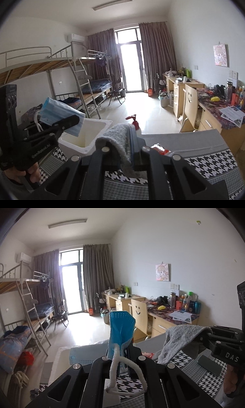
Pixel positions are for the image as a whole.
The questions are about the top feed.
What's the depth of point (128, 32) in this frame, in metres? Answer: About 3.302 m.
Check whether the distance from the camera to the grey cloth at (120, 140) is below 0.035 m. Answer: no
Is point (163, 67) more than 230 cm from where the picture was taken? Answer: yes
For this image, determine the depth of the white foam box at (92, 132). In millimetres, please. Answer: It's 403 mm away.
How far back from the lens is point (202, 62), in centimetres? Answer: 127.5 cm from the camera.
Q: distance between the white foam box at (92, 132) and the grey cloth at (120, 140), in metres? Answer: Around 0.358 m, point to point.
